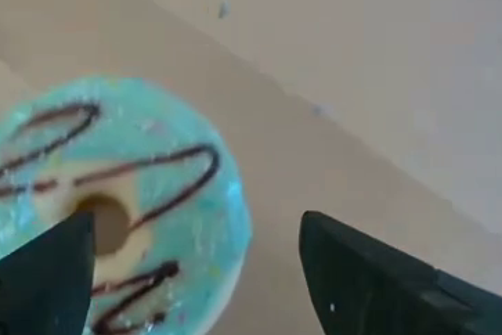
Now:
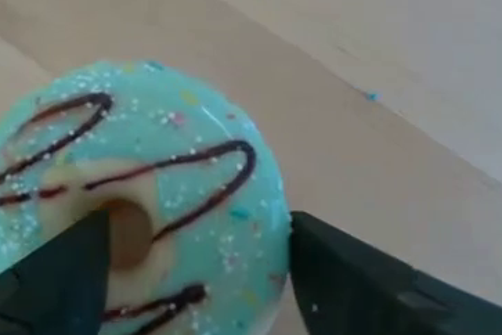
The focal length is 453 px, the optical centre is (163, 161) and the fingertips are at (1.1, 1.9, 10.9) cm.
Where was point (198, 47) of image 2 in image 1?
[163, 63]
